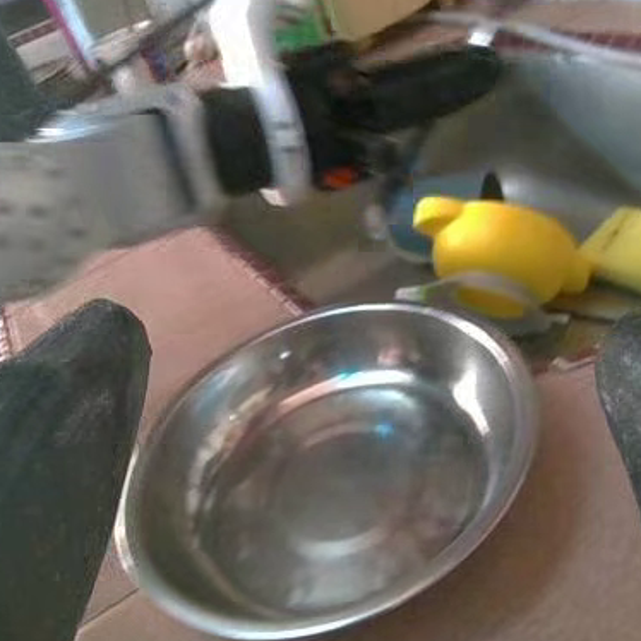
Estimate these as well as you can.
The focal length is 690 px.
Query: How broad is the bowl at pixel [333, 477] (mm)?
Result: 145 mm.
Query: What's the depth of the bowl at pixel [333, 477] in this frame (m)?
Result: 0.253 m.
